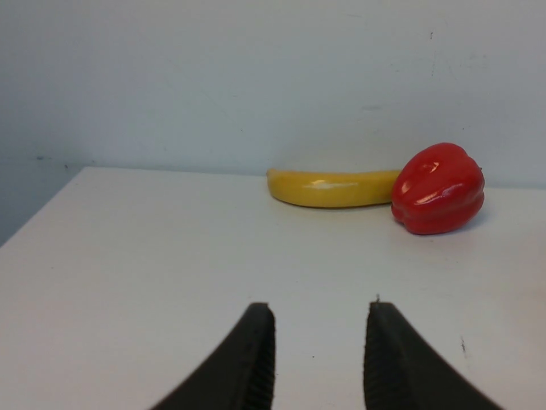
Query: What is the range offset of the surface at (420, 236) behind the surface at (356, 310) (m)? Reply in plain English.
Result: Measured from the camera, the surface at (420, 236) sits behind the surface at (356, 310) by 0.093 m.
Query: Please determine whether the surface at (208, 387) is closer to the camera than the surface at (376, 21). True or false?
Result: true
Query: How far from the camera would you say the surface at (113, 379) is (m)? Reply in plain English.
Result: From the viewpoint of this photo, the surface at (113, 379) is 0.343 m away.
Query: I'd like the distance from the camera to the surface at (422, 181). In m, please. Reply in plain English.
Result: The range from the camera to the surface at (422, 181) is 0.478 m.
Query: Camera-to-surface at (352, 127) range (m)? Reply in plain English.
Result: The surface at (352, 127) lies at roughly 0.572 m from the camera.
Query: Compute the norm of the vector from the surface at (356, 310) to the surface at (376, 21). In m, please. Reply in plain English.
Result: Between the surface at (356, 310) and the surface at (376, 21), the distance is 0.294 m.
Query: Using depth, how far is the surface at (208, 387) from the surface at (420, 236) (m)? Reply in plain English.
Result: In the real scene, the surface at (208, 387) and the surface at (420, 236) are separated by 0.436 m, point to point.
